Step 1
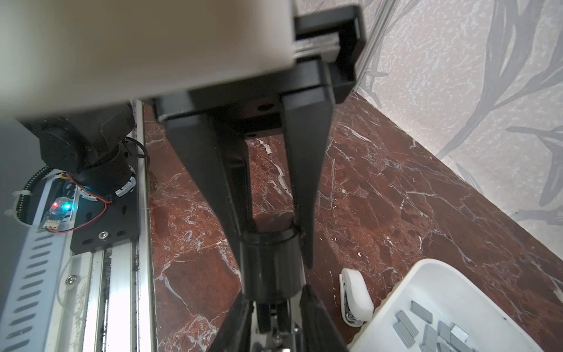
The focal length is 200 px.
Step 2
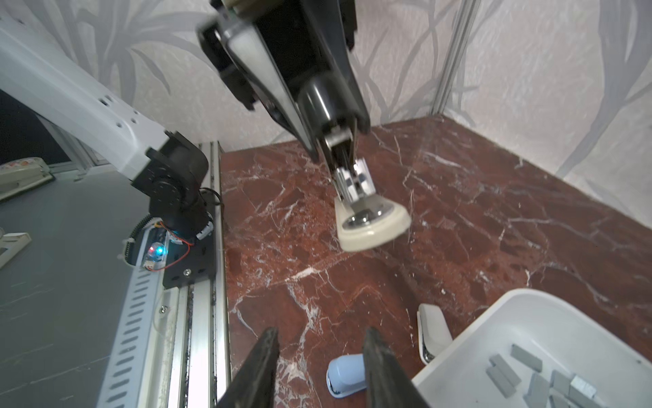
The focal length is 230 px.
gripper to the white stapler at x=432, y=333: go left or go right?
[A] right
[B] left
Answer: A
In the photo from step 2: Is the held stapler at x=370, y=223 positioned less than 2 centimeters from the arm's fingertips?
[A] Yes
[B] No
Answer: B
